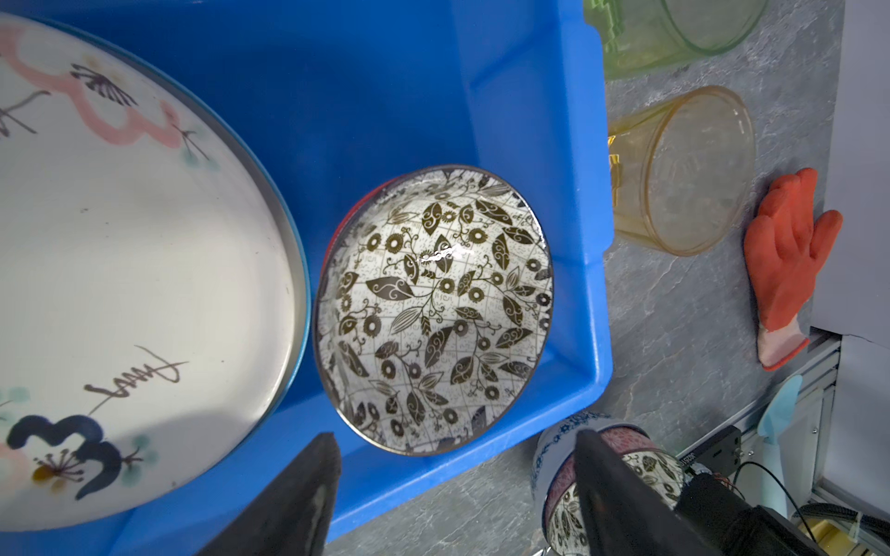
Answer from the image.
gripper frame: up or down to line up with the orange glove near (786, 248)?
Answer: Down.
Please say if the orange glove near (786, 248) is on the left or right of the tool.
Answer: Right.
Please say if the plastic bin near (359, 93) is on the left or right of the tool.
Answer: Left.
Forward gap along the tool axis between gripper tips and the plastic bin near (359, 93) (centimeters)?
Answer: ~14.9 centimeters.
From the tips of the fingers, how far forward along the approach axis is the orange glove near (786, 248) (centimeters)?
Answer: ~24.0 centimeters.
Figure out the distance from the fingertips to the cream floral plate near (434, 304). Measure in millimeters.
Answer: ~91 millimeters.
